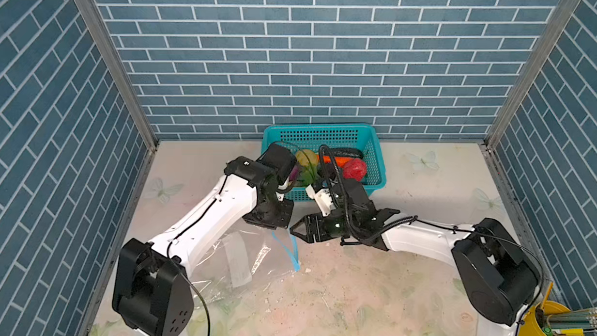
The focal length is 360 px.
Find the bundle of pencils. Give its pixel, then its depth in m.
(590, 319), 0.694 m
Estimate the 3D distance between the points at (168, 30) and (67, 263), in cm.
62.8
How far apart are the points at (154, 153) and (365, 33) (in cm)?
79.9
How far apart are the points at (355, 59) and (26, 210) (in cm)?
86.3
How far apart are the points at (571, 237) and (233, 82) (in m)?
1.015
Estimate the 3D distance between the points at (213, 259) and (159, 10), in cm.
66.5
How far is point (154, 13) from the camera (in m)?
0.918
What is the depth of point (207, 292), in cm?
86.4
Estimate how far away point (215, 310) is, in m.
0.871
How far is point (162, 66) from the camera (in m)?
1.054
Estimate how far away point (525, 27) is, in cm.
95.9
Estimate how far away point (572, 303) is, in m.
0.918
